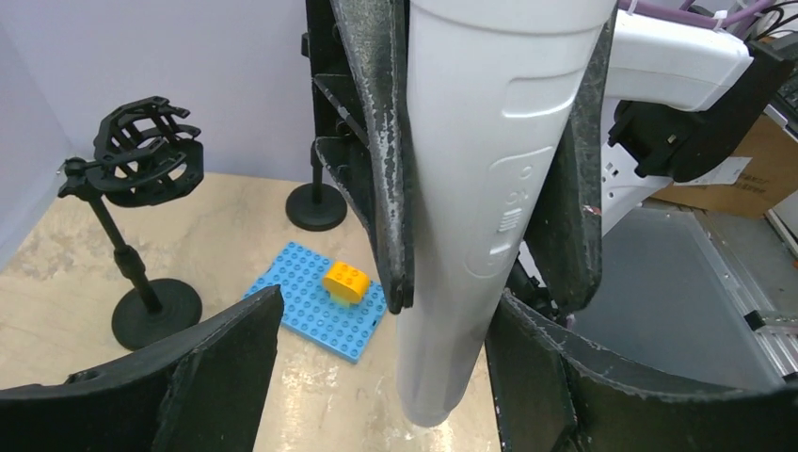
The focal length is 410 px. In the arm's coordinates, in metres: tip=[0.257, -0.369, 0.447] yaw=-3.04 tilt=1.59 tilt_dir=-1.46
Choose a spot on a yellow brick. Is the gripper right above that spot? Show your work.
Yellow brick: at (344, 280)
Spot straight below the gripper: (383, 295)
Error right in the picture ≈ -0.028 m
Error up in the picture ≈ 0.251 m
Picture right, in the arm's axes = (cos(yaw), sin(yaw)) = (cos(-3.04), sin(-3.04)) = (-0.995, -0.101)
Picture up, in the arm's axes = (-sin(yaw), cos(yaw)) = (0.101, -0.995)
Move = error right × picture right + error up × picture up = -0.028 × (-0.995, -0.101) + 0.251 × (0.101, -0.995) = (0.053, -0.247) m
New position = tip + move = (0.257, -0.369) + (0.053, -0.247) = (0.310, -0.616) m
Distance to move = √(0.053² + (-0.247)²) = 0.253 m
Lined up (within 0.02 m)? 0.253 ≥ 0.02, so no
